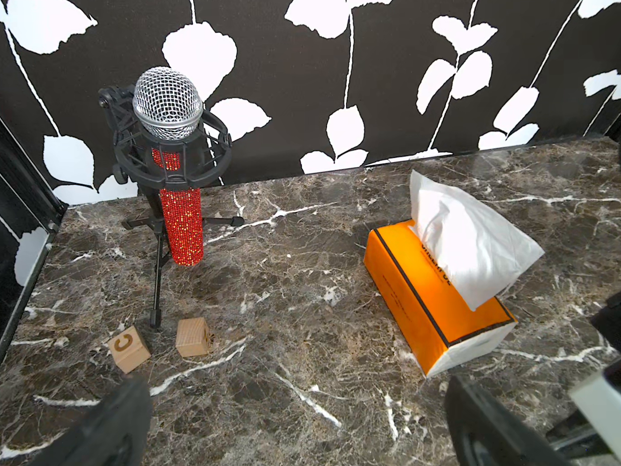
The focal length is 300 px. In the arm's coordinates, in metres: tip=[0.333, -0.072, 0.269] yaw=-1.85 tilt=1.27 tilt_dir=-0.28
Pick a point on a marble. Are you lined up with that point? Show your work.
Marble: at (294, 286)
Where the gripper would land if it went straight down: below the picture
Error right in the picture: about -0.001 m
Error up in the picture: about 0.208 m
Picture right, in the arm's axes = (cos(yaw), sin(yaw)) = (cos(-1.85), sin(-1.85)) = (-0.276, -0.961)
Picture up, in the arm's axes = (-sin(yaw), cos(yaw)) = (0.961, -0.276)
Move = error right * picture right + error up * picture up = -0.001 * (-0.276, -0.961) + 0.208 * (0.961, -0.276) = (0.200, -0.056) m
Goal = tip + move = (0.333, -0.072) + (0.200, -0.056) = (0.533, -0.128) m
Length of the move = sqrt(0.200^2 + (-0.056)^2) = 0.208 m
Lined up (within 0.02 m)? 0.208 >= 0.02, so no
